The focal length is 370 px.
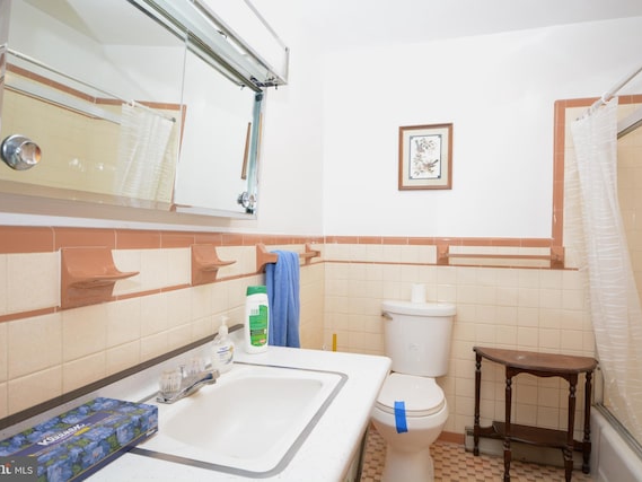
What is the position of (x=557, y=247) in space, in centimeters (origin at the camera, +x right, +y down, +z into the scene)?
(131, 4, 206)

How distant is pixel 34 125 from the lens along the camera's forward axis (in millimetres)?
620

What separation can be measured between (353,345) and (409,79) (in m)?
1.71

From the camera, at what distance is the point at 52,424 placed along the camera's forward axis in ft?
2.10

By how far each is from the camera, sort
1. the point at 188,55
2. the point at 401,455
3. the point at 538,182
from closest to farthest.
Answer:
the point at 188,55 → the point at 401,455 → the point at 538,182

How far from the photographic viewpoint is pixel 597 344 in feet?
6.30

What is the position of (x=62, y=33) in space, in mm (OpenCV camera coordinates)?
(-464, -373, 669)

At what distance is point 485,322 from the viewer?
2167 mm

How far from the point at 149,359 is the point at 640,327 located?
2.11 meters

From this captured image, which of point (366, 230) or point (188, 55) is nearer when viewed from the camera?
point (188, 55)

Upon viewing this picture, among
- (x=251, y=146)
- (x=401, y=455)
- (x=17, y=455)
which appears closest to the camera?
(x=17, y=455)

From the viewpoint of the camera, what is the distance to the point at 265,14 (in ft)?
5.27

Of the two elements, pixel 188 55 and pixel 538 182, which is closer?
pixel 188 55

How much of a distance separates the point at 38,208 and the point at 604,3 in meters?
2.54

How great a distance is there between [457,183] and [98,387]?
2038 mm

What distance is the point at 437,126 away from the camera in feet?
7.40

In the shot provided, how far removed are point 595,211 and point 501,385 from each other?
1.07 meters

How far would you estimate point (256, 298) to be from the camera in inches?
48.9

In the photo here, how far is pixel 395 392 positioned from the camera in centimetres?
179

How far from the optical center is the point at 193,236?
1.12 m

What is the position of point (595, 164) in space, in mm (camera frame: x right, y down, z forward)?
(1369, -383, 1864)

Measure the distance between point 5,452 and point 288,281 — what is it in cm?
104

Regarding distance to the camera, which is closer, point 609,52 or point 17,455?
point 17,455
